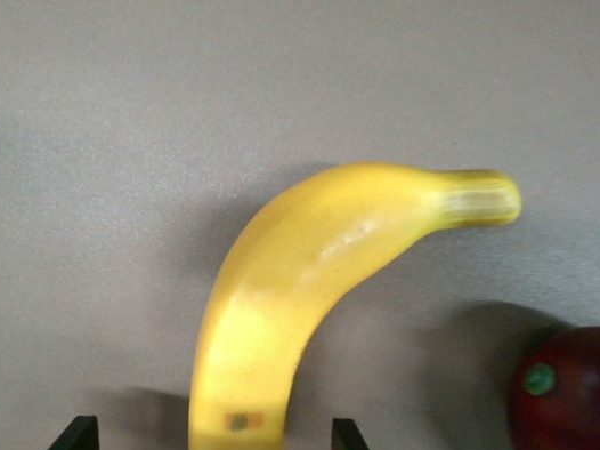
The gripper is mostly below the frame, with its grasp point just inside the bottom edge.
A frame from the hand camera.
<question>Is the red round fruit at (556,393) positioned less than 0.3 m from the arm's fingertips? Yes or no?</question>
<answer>yes</answer>
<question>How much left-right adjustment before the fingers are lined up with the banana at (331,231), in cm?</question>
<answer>Approximately 3.7 cm to the right.</answer>
